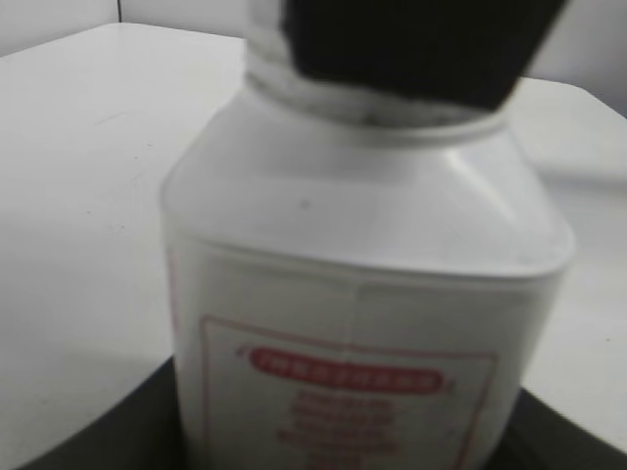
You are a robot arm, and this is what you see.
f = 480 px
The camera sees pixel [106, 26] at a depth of 22.3 inches.
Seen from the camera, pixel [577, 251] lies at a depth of 10.0 inches.
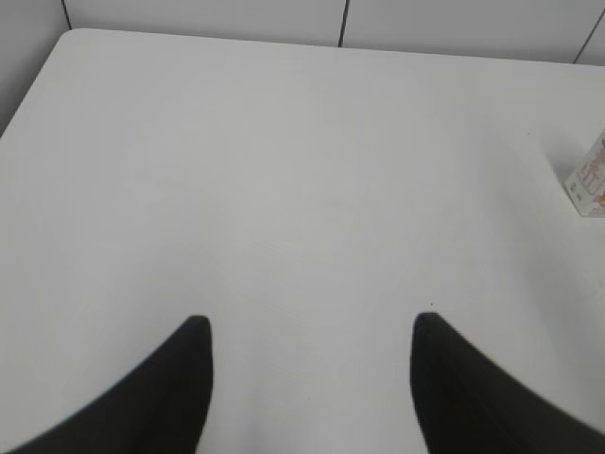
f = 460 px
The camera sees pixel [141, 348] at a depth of 13.6 inches.
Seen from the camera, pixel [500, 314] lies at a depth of 14.9 inches.
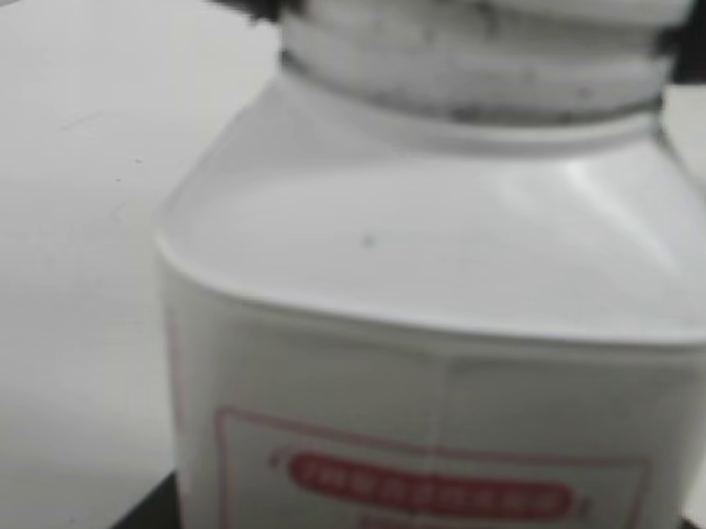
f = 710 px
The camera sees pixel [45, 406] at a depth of 7.0 inches.
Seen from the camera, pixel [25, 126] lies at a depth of 12.9 inches.
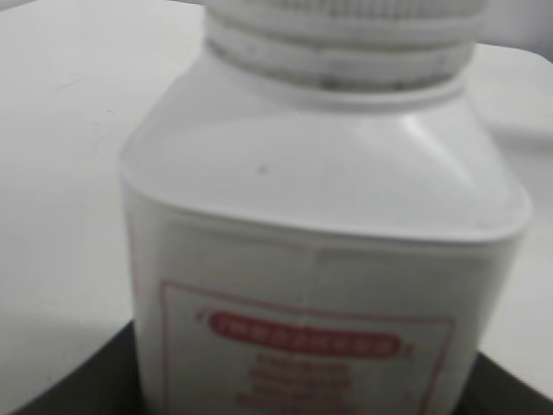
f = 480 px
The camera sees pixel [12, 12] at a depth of 18.1 inches.
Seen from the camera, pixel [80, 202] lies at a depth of 8.4 inches.
